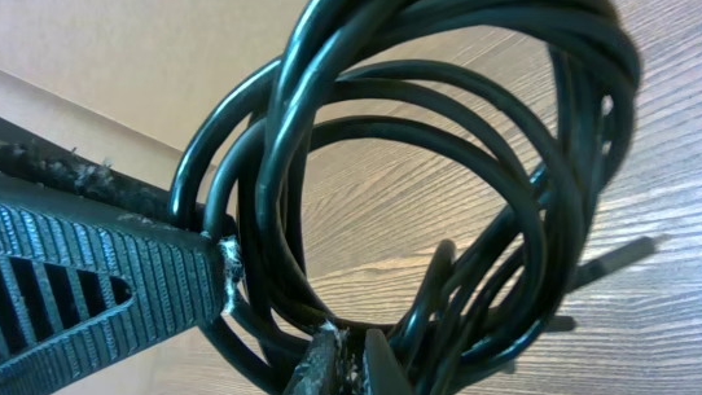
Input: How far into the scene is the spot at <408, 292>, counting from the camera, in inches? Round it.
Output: Somewhere near 17 in.
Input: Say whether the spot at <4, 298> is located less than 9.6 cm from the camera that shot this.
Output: yep
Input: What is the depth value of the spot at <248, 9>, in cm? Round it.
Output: 65 cm or so.
